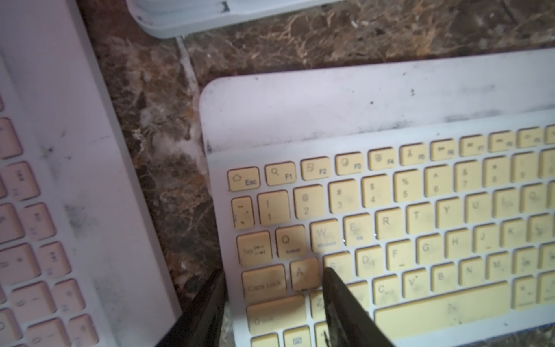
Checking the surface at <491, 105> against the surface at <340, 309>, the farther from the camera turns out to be the surface at <491, 105>.
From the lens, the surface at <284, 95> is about 8.4 cm away.
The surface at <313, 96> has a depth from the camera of 8.6 cm.
